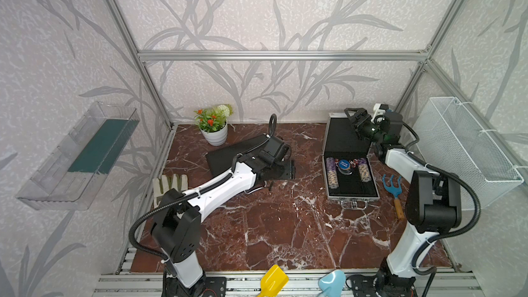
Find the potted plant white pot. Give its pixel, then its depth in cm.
(212, 121), 102.9 cm
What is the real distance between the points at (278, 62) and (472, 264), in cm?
102.2
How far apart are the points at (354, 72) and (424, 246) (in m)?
0.754
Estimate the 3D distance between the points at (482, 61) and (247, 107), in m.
0.922
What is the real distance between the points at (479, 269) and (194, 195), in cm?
93.5
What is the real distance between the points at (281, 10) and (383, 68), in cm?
52.2
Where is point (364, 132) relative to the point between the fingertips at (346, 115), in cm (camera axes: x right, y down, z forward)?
3.5, 7.3, -9.1
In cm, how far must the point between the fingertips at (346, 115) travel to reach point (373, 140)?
16.3
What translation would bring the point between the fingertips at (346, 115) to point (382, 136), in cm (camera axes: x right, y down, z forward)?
6.1, 9.1, -17.1
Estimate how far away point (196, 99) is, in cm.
115.5
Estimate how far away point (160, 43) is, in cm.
93.8
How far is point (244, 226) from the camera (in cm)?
88.7
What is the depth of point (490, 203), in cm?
68.8
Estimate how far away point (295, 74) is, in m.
1.060
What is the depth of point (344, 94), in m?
1.148
